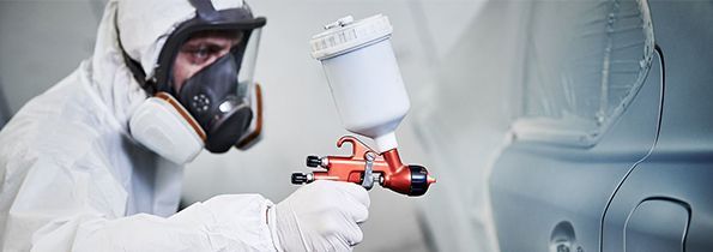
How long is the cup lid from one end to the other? 96 mm
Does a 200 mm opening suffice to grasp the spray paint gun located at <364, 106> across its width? Yes
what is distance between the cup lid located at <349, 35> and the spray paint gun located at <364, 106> 88 mm
